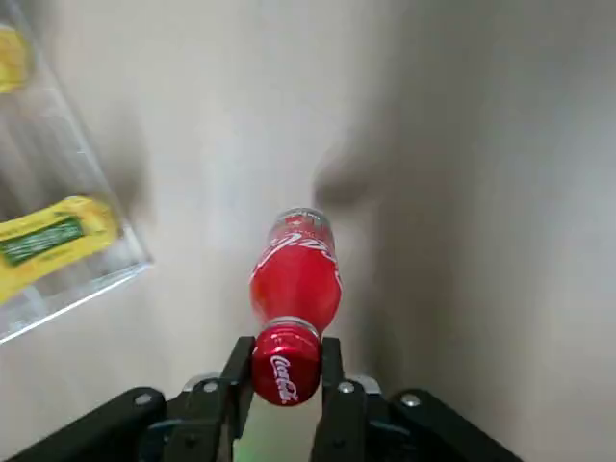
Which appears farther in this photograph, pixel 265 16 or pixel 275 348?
pixel 265 16

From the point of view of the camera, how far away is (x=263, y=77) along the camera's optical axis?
13.95 inches

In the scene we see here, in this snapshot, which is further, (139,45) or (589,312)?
(589,312)

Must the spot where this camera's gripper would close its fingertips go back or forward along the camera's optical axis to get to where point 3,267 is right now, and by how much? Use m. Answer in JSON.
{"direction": "forward", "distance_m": 0.115}

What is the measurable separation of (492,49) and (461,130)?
0.237 feet

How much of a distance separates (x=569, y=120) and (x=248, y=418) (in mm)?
488

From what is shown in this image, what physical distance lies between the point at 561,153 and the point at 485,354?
22.8 centimetres

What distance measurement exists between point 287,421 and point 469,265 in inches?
11.73

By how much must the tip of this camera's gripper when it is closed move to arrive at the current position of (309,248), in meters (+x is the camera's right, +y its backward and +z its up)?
(0.008, -0.044, 0.044)

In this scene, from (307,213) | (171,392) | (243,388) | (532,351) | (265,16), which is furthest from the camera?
(171,392)

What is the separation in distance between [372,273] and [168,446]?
341 millimetres

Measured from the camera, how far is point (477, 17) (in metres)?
0.322

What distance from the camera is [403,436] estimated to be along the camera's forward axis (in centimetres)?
9.6

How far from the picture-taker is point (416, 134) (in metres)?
0.357

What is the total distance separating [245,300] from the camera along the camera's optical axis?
430 millimetres

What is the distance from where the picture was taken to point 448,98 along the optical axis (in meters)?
0.345

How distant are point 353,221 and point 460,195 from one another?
109 mm

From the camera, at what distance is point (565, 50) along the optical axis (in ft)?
1.062

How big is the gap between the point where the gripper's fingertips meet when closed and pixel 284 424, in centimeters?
37.7

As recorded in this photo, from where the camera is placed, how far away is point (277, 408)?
474mm

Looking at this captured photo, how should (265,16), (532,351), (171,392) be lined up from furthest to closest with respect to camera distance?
(171,392) > (532,351) > (265,16)

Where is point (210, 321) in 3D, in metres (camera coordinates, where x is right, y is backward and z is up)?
(-0.118, -0.443, -0.102)

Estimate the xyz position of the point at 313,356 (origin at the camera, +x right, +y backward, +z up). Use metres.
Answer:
(0.001, -0.139, -0.045)

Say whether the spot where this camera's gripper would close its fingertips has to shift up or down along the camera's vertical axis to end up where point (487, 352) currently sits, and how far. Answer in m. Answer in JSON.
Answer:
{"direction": "down", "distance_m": 0.081}

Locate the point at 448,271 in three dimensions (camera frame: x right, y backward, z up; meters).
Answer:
(0.147, -0.395, -0.038)

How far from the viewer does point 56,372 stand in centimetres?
48.9
